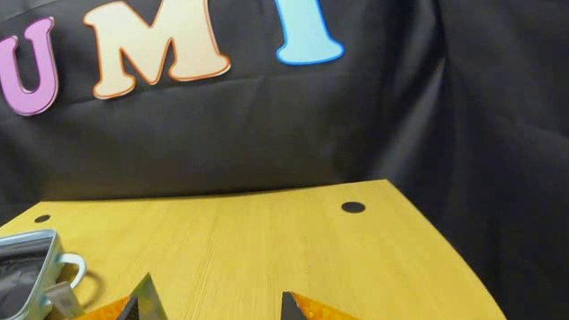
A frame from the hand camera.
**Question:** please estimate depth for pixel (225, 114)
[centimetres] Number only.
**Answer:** 69.5

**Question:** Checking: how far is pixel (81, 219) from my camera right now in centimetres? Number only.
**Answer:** 62.3

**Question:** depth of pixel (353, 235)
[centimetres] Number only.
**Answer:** 54.4

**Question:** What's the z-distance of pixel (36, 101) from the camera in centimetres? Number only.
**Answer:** 58.7

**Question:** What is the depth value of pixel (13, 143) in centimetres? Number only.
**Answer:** 61.4

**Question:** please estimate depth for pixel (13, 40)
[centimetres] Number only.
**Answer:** 50.9

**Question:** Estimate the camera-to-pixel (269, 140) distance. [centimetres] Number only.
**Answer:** 73.1

